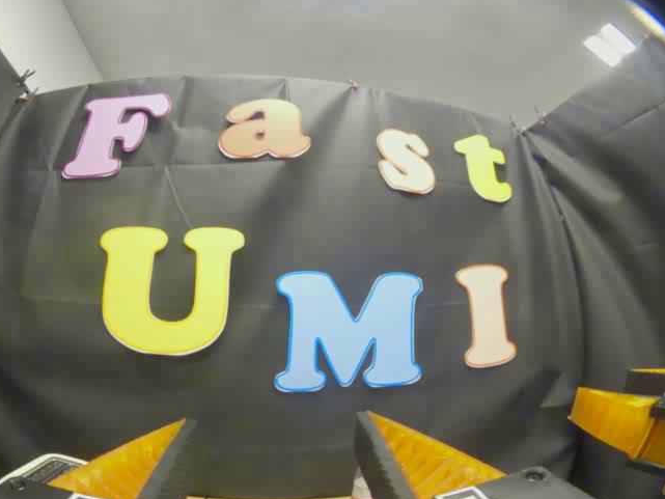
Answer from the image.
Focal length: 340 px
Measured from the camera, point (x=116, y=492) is 5.8cm away.
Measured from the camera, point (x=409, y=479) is 8.2cm away.
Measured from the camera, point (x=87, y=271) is 64.0cm away.
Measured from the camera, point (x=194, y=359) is 66.3cm away.
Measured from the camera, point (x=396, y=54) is 212.7cm away.
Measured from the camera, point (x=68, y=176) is 71.9cm away.
